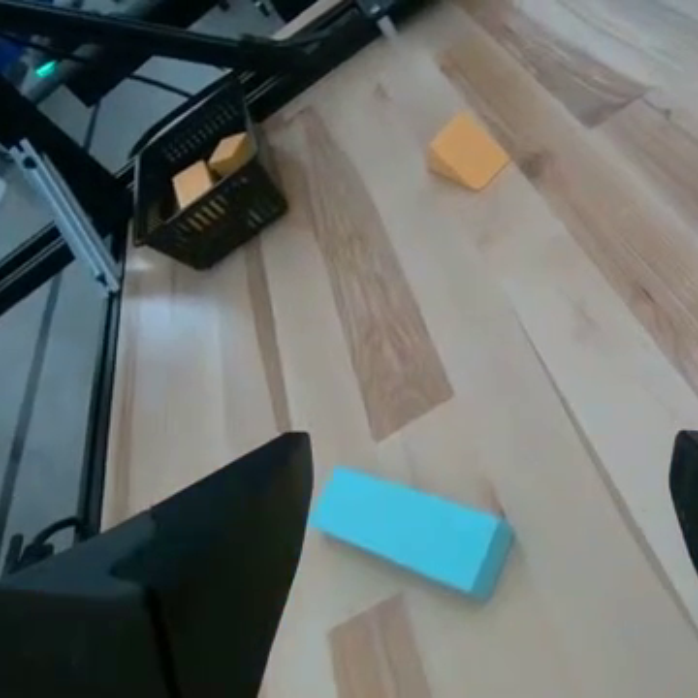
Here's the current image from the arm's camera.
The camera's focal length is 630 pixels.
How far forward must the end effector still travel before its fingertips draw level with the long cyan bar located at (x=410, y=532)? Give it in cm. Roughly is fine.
12 cm forward.
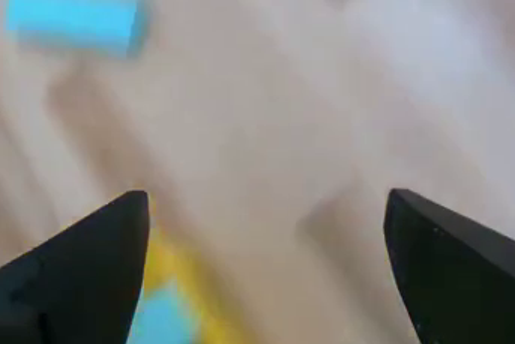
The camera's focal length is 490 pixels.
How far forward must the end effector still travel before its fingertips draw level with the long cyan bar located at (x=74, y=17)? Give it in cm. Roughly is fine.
20 cm forward.
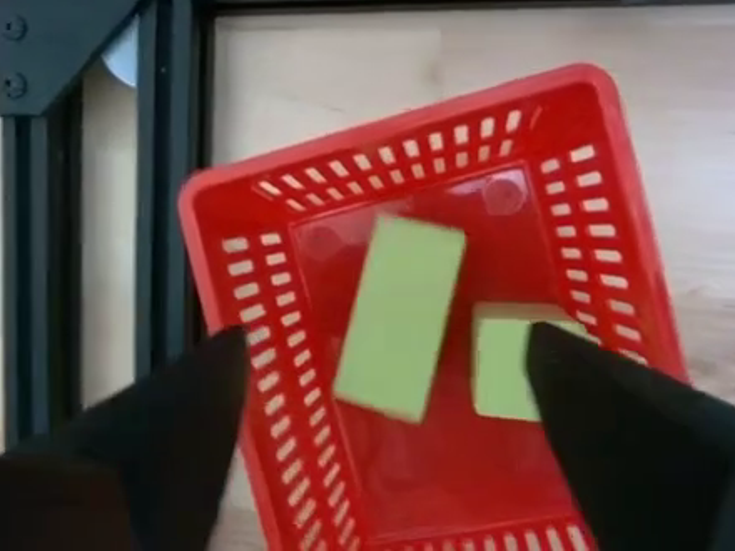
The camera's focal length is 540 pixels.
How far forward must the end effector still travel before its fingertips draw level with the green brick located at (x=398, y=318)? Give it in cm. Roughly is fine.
6 cm forward.
